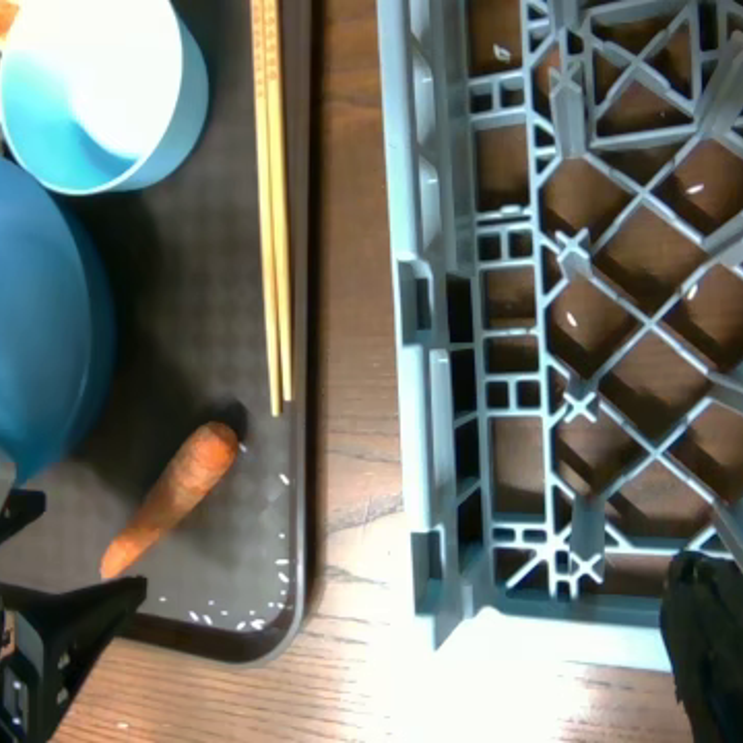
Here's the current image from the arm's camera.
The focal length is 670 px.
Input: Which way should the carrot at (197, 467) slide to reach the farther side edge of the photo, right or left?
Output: right
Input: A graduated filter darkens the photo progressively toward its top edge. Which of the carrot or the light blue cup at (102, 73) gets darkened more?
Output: the light blue cup
